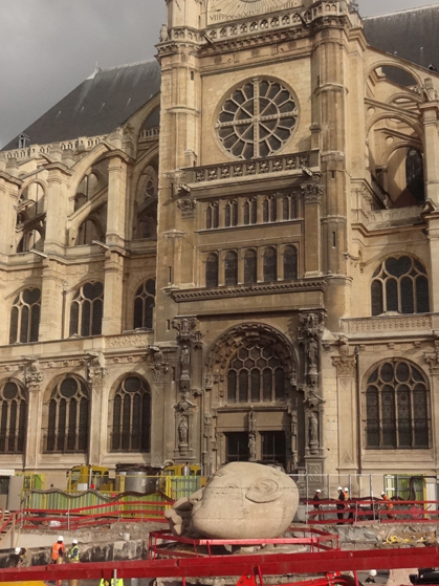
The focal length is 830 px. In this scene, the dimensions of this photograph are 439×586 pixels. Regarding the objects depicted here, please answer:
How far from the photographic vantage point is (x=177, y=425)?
3001 cm

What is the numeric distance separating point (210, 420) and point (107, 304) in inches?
314

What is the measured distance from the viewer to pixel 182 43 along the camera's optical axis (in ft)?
113

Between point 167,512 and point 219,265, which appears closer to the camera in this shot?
point 167,512

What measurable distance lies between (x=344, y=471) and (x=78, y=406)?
38.6 feet

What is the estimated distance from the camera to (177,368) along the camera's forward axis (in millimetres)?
30718

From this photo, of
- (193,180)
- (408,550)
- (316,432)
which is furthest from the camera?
(193,180)

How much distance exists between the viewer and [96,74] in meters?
53.2

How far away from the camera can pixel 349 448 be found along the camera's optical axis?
28.1m

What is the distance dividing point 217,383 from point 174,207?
290 inches

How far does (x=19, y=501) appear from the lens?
2720 cm

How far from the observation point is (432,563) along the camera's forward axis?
7611 mm

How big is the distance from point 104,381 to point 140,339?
2238 millimetres

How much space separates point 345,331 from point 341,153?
6.70m

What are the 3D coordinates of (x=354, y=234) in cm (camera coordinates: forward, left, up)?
(3043, -502, 218)

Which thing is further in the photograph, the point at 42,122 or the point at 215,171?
the point at 42,122

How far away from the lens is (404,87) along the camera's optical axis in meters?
34.6

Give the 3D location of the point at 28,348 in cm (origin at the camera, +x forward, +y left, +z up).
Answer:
(3529, 804, -234)

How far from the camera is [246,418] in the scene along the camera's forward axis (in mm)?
29449

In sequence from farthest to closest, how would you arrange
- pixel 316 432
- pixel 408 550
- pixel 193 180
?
pixel 193 180, pixel 316 432, pixel 408 550

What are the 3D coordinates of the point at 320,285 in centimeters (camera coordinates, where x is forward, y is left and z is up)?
(2907, -356, 26)

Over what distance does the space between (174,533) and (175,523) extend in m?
0.19
